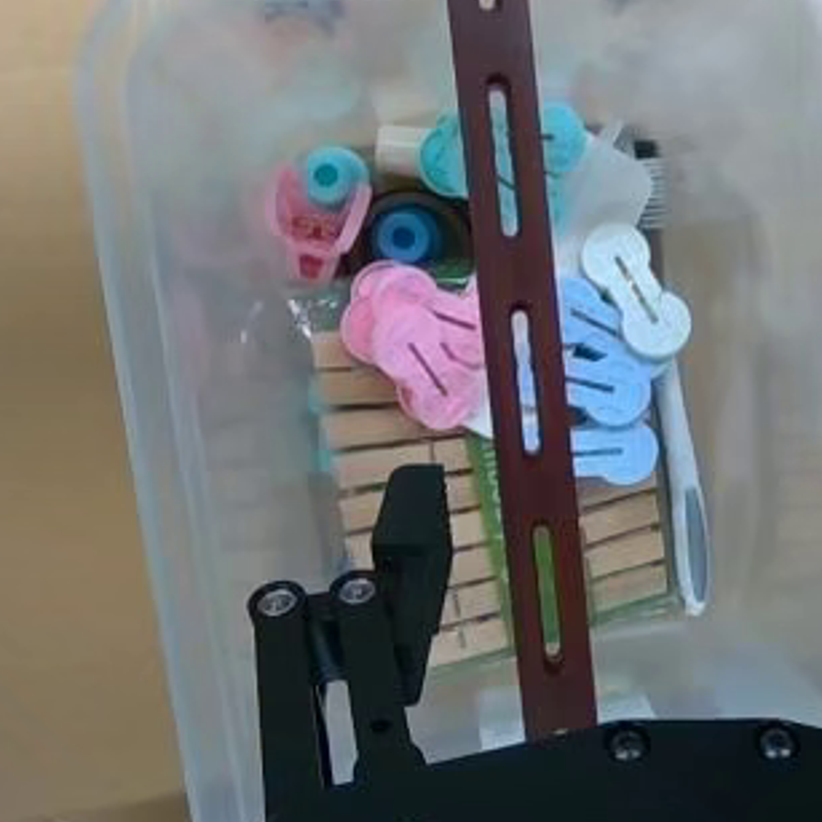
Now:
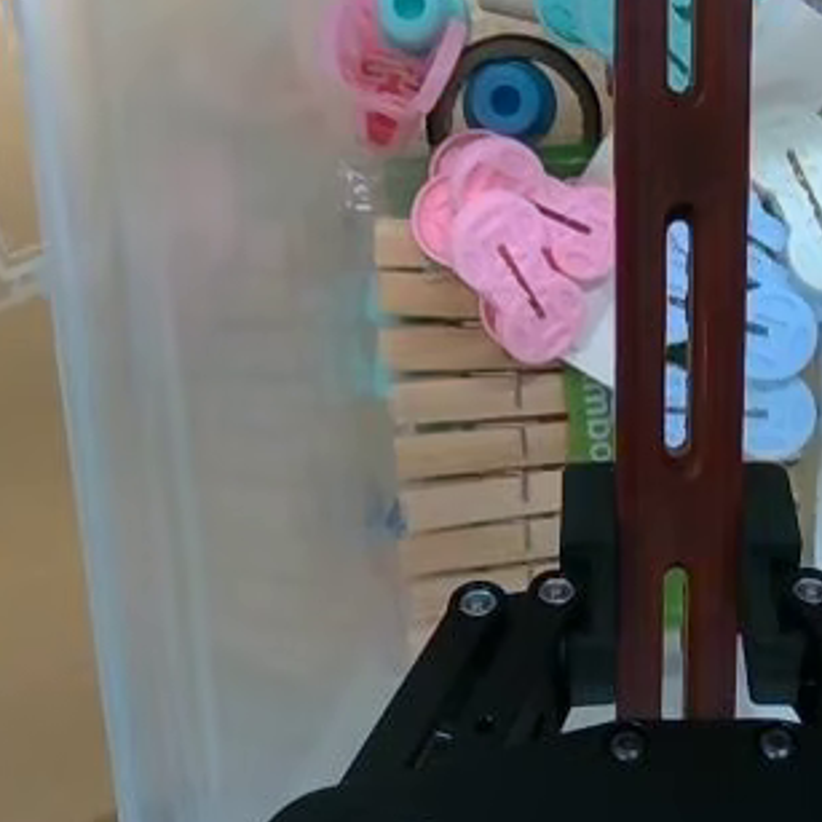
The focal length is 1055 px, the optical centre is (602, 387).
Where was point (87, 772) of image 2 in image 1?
[145, 751]
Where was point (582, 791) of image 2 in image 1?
on the gripper
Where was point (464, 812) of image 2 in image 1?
on the gripper
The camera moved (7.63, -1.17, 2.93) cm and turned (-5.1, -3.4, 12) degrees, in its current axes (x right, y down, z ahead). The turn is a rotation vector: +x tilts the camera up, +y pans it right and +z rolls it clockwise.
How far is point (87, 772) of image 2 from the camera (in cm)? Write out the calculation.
Same point in image 1: (145, 751)
Lens distortion: small
Corrected for the turn = (145, 751) rotated by (5.1, 3.4, -12) degrees = (300, 718)
Parallax in x = 300 - 87 = 213 px
Pixels from centre = 300 - 602 = -302 px
Depth = (focal length · move right - pixels from centre · move ahead) / parallax = (1055 · 7.63 - (-302) · 2.93) / 213 = (8049.65 - (-884.86)) / 213 = 8934.51 / 213 = 41.9 cm
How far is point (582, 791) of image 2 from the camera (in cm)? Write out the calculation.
Same point in image 1: it moves with the camera, so can't triangulate
Estimated depth ≈ 11.7 cm
